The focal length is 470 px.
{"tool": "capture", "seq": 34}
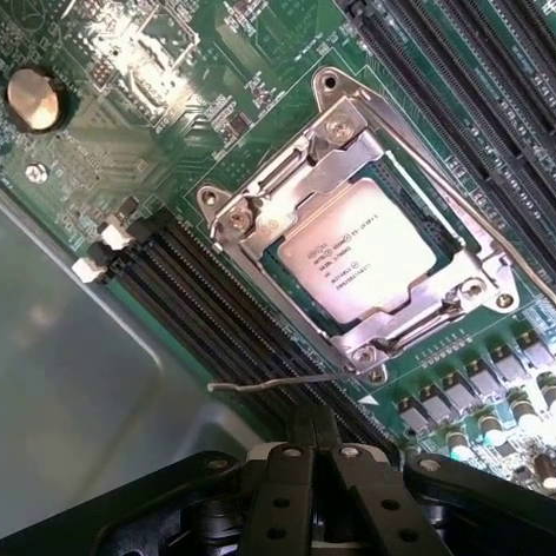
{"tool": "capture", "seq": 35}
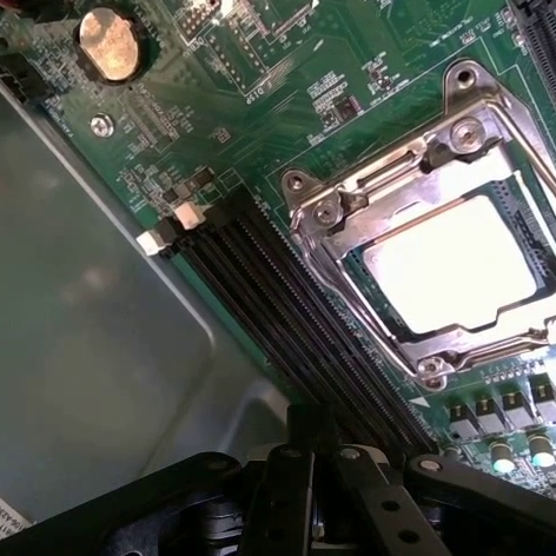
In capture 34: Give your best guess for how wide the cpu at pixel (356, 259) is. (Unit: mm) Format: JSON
{"estimate_mm": 42}
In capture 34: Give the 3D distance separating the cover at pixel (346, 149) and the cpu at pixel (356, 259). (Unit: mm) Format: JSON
{"estimate_mm": 36}
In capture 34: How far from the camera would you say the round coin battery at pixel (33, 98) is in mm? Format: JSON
{"estimate_mm": 159}
